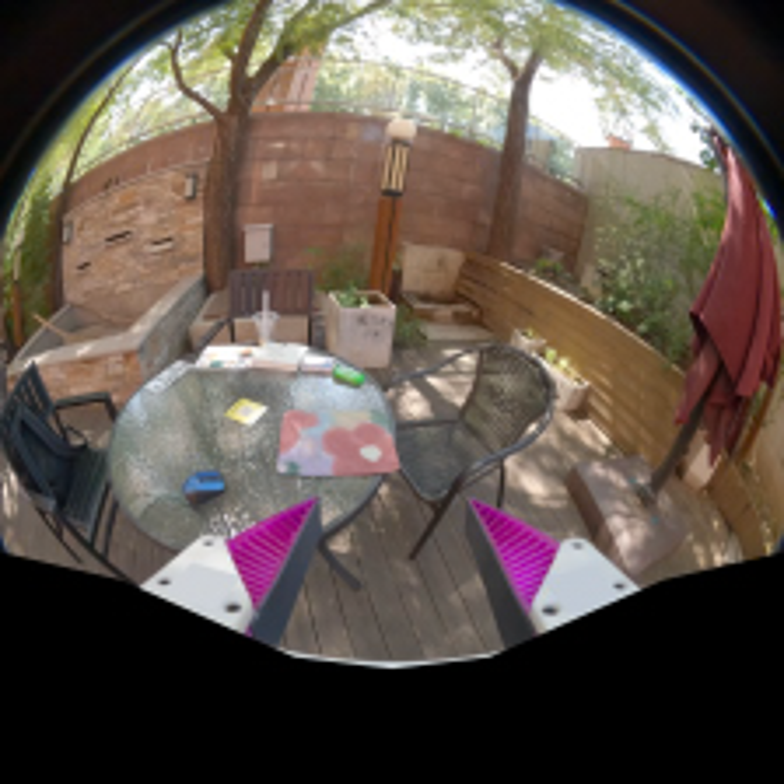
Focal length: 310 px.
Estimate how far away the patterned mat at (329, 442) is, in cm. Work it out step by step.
True size ≈ 25.3 cm
Endpoints: (281, 442), (393, 442)
Apparent size = 393 - 281 = 112 px
Distance from the camera = focal length × true size / apparent size = 310 × 25.3 / 112 = 70.0 cm
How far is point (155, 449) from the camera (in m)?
0.54
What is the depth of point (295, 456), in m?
0.62
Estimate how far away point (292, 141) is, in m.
2.48
